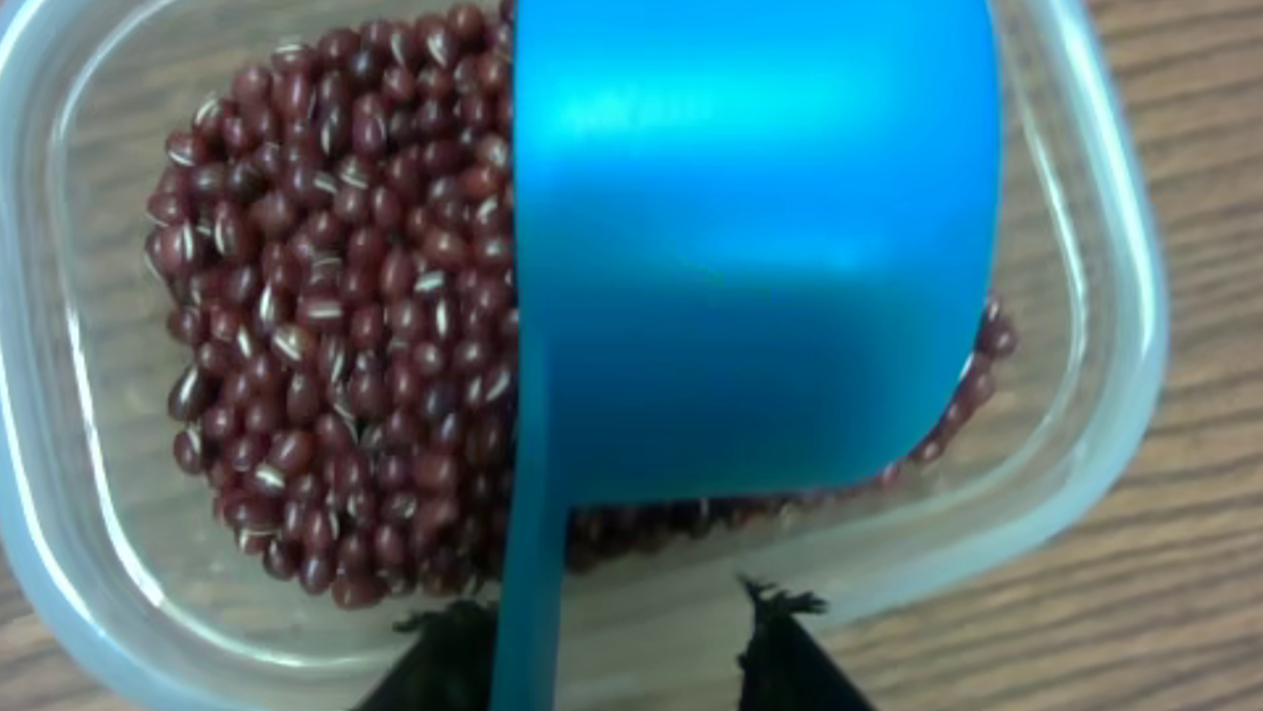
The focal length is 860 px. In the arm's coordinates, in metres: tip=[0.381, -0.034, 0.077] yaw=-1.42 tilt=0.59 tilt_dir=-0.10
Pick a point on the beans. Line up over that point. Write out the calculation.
Beans: pixel (330, 341)
Where the gripper would land: (574, 561)
Gap right in the image ~ -0.042 m
Gap up in the image ~ 0.038 m
Image right, in the arm's axes = (cos(yaw), sin(yaw)) = (cos(-1.42), sin(-1.42)) = (0.150, -0.989)
Image up, in the arm's axes = (-sin(yaw), cos(yaw)) = (0.989, 0.150)
Move = gap right * image right + gap up * image up = -0.042 * (0.150, -0.989) + 0.038 * (0.989, 0.150) = (0.031, 0.047) m
New position = tip + move = (0.381, -0.034) + (0.031, 0.047) = (0.412, 0.013) m
Length of the move = sqrt(0.031**2 + 0.047**2) = 0.056 m
Lined up already (within 0.02 m)? 0.056 >= 0.02, so no
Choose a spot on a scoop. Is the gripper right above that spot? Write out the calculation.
Scoop: pixel (753, 209)
Where the gripper would land: (574, 561)
Gap right in the image ~ 0.007 m
Gap up in the image ~ 0.044 m
Image right, in the arm's axes = (cos(yaw), sin(yaw)) = (cos(-1.42), sin(-1.42)) = (0.150, -0.989)
Image up, in the arm's axes = (-sin(yaw), cos(yaw)) = (0.989, 0.150)
Move = gap right * image right + gap up * image up = 0.007 * (0.150, -0.989) + 0.044 * (0.989, 0.150) = (0.045, 0.000) m
New position = tip + move = (0.381, -0.034) + (0.045, 0.000) = (0.426, -0.034) m
Length of the move = sqrt(0.045**2 + 0.000**2) = 0.045 m
Lined up (within 0.02 m)? 0.045 >= 0.02, so no
